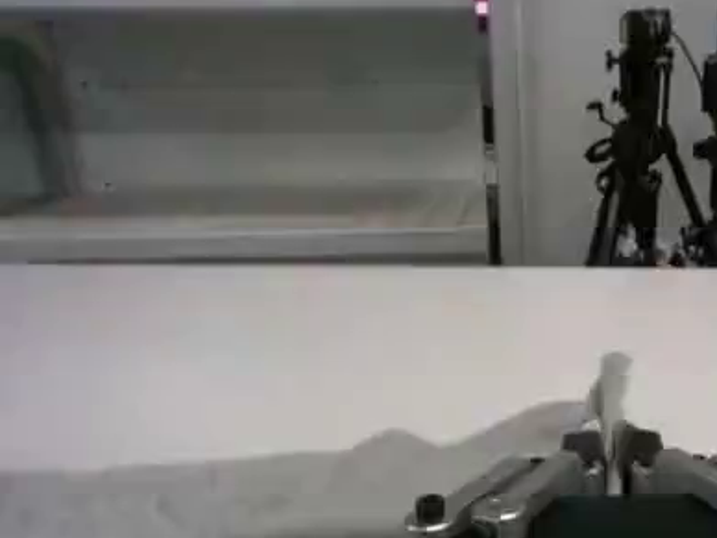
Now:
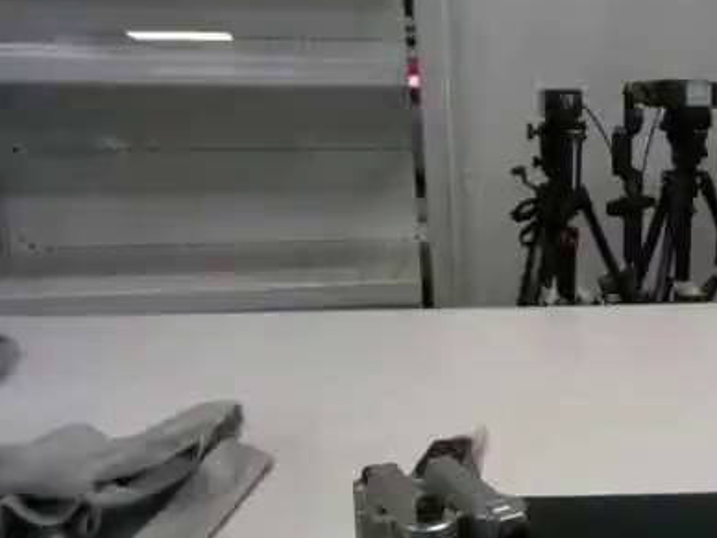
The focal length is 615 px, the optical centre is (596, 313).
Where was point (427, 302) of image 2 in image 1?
[494, 250]
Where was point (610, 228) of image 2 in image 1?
[696, 172]
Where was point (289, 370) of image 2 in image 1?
[333, 341]
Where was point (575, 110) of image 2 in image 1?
[663, 34]
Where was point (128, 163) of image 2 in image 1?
[191, 98]
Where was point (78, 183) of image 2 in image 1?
[145, 120]
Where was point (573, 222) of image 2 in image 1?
[655, 166]
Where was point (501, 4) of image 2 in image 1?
out of view
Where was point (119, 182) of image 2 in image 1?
[183, 118]
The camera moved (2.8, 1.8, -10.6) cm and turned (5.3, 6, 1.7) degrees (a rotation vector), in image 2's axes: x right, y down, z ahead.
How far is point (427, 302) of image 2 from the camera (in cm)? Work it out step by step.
In image 1: (494, 250)
Lens distortion: small
With the camera's turn undone = (494, 250) rotated by (-5.3, -6, -1.7) degrees = (426, 310)
Parallax in y = 310 - 302 = 8 px, too small to triangulate
Depth ≈ 96.8 cm
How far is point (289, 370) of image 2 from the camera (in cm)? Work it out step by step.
In image 1: (333, 341)
Lens distortion: small
With the camera's turn undone = (333, 341) rotated by (-5.3, -6, -1.7) degrees = (252, 411)
Parallax in y = 411 - 370 = 41 px
Pixels from centre = 411 - 313 = 98 px
Depth = (focal length * move down - pixels from centre * move ahead) / parallax = (615 * 1.8 - 98 * (-10.6)) / 41 = (1107 - (-1038.8)) / 41 = 2145.8 / 41 = 52.3 cm
